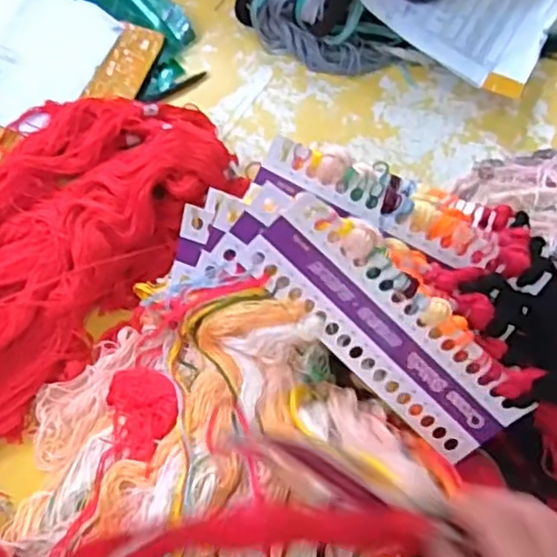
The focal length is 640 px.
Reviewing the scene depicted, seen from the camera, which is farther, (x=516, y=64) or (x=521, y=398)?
(x=516, y=64)

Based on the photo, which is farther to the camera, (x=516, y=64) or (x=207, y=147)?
(x=516, y=64)

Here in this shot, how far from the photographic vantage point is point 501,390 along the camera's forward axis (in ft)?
1.67

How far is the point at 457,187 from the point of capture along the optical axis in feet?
2.29

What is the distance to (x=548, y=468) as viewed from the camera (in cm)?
55.9

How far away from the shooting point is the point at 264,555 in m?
0.50

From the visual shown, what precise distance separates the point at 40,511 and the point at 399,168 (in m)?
0.50

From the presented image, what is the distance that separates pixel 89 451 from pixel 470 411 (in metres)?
0.32

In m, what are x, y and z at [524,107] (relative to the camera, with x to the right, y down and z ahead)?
(0.287, -0.202, 0.772)

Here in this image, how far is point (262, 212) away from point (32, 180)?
0.30m

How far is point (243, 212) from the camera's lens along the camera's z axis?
1.621 ft

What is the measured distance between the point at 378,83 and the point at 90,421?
1.644 feet

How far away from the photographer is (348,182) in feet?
1.71

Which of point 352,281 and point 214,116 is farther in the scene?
point 214,116

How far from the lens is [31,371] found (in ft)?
1.96

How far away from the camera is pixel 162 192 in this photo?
59.8 centimetres

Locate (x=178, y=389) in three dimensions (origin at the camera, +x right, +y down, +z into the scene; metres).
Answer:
(-0.087, 0.095, 0.554)

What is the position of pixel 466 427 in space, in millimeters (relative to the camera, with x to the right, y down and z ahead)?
(148, 118, 527)

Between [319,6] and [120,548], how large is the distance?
1.950 feet

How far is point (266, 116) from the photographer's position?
2.438 ft

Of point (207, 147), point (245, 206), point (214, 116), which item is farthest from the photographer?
point (214, 116)

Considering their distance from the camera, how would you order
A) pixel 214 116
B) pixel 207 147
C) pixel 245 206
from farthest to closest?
pixel 214 116 → pixel 207 147 → pixel 245 206

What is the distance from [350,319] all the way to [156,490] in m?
0.21
